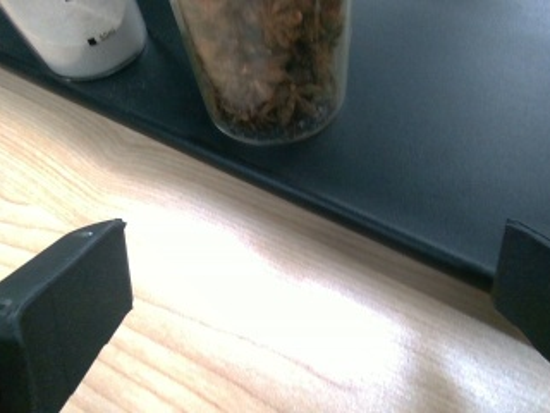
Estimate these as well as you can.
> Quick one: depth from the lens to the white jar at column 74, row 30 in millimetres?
172mm
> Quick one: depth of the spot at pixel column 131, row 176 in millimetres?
170mm
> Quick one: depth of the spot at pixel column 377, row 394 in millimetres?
116mm
